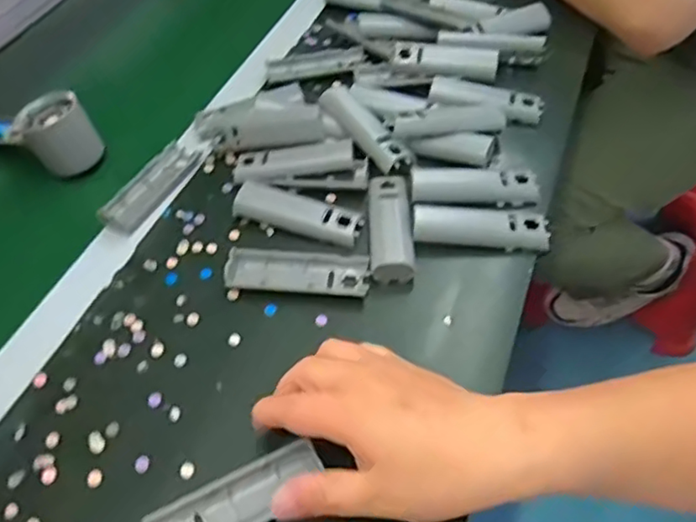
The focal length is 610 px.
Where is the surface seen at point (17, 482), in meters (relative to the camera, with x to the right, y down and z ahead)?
(-0.204, 0.137, 0.379)

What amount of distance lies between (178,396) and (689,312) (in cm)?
111.7

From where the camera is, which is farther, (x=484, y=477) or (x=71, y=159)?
(x=71, y=159)

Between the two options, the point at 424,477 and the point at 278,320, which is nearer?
the point at 424,477

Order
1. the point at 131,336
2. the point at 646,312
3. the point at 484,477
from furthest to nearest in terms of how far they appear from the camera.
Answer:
the point at 646,312 > the point at 131,336 > the point at 484,477

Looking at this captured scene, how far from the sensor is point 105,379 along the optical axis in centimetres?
42.2

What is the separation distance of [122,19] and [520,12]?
1.196 m

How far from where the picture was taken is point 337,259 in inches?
18.41

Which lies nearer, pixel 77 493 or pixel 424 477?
pixel 424 477

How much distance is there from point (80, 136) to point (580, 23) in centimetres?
54.9

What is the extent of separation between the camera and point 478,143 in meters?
0.535

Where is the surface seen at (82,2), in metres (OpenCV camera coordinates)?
(-0.616, -0.599, 1.423)

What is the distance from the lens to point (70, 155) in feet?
1.821

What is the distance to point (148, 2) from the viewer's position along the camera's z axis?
63.61 inches

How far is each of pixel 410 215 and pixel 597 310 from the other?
32.20 inches

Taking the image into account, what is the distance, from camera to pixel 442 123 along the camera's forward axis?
54.2 centimetres

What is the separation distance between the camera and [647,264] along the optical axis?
105.2 centimetres

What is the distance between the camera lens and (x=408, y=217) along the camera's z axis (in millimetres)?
477

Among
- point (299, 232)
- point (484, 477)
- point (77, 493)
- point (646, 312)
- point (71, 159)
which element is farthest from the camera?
point (646, 312)

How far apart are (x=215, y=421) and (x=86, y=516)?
3.57 inches

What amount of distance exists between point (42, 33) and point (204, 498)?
1305mm

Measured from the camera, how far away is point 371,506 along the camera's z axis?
317 mm

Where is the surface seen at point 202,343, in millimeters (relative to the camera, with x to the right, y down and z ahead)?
(-103, 59, 437)
